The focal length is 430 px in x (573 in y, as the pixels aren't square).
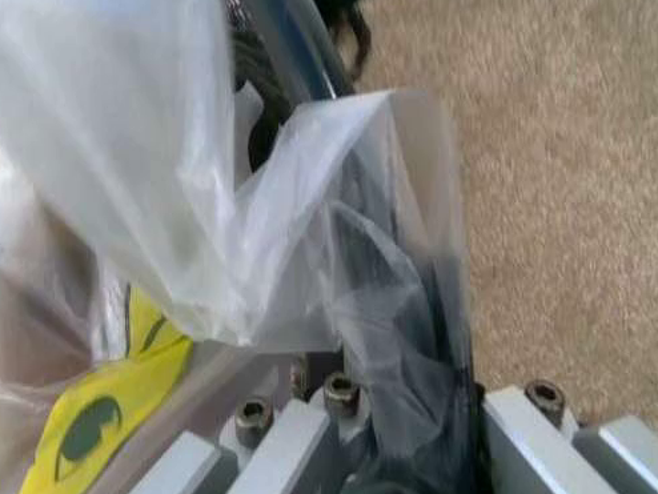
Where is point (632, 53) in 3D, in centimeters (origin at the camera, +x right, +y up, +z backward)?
(23.4, 11.2, -34.1)

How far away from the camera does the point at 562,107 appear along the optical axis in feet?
1.15

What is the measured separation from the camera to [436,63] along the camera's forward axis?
395mm

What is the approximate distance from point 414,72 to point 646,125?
0.597 ft

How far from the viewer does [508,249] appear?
0.35 metres

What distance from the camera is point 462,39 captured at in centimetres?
39.0

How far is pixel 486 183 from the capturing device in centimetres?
36.1

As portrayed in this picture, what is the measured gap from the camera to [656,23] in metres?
0.34

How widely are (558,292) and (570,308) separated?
12 mm

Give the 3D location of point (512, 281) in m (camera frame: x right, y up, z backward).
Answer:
(0.143, -0.021, -0.341)

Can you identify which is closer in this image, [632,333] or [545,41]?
[632,333]

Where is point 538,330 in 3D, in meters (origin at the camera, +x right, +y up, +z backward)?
(0.158, -0.048, -0.327)

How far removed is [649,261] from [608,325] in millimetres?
45

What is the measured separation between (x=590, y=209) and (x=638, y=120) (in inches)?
2.41

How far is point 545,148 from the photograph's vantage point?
13.81 inches

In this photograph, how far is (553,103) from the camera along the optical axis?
355mm

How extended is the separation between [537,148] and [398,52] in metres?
0.14

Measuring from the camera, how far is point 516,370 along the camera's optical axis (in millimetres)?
327

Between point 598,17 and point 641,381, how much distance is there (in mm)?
214
